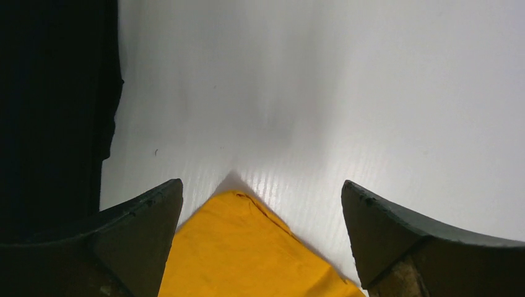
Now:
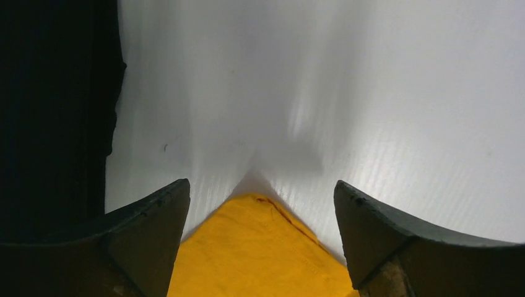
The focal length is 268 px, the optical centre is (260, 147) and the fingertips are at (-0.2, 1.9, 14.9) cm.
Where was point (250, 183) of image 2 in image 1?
[231, 182]
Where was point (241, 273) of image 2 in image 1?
[224, 264]
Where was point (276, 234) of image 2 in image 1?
[254, 227]
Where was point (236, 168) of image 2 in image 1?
[218, 169]
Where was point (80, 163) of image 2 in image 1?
[83, 164]
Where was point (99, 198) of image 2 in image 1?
[96, 198]
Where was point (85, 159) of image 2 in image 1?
[88, 161]
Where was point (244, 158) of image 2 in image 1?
[226, 160]
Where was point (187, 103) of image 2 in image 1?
[176, 113]
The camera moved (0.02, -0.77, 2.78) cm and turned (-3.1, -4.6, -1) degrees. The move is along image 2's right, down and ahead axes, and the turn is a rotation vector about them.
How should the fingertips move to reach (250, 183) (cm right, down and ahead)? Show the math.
In image 1: (231, 182)
Lens distortion: small
With the camera's turn undone = (231, 182) rotated by (3.1, 4.6, 1) degrees = (252, 167)
Shift in y = 167 - 183 = -16 px
Pixels from centre = 167 - 147 = 20 px
Depth = (focal length * move down - pixels from centre * move ahead) / shift = (268 * (-0.77) - 20 * 2.78) / (-16) = (-206.36 - 55.6) / (-16) = -261.96 / (-16) = 16.4 cm
Right of the camera = (x - centre x) * depth / focal length = (250 - 260) * 16.4 / 268 = -0.6 cm
Down from the camera = (y - centre y) * depth / focal length = (183 - 147) * 16.4 / 268 = 2.2 cm
Offset = (right, down, depth) - fingertips = (-0.6, 2.2, 16.4) - (-0.2, 1.9, 14.9) = (-0.4, 0.3, 1.5) cm
Between the fingers? maybe
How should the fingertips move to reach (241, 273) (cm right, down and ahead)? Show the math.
In image 1: (224, 264)
Lens distortion: small
With the camera's turn undone = (224, 264) rotated by (3.1, 4.6, 1) degrees = (244, 246)
Shift in y = 246 - 273 = -27 px
Pixels from centre = 246 - 147 = 99 px
Depth = (focal length * move down - pixels from centre * move ahead) / shift = (268 * (-0.77) - 99 * 2.78) / (-27) = (-206.36 - 275.22) / (-27) = -481.58 / (-27) = 17.8 cm
Right of the camera = (x - centre x) * depth / focal length = (241 - 260) * 17.8 / 268 = -1.3 cm
Down from the camera = (y - centre y) * depth / focal length = (273 - 147) * 17.8 / 268 = 8.4 cm
Offset = (right, down, depth) - fingertips = (-1.3, 8.4, 17.8) - (-0.2, 1.9, 14.9) = (-1.1, 6.5, 2.9) cm
Between the fingers? no
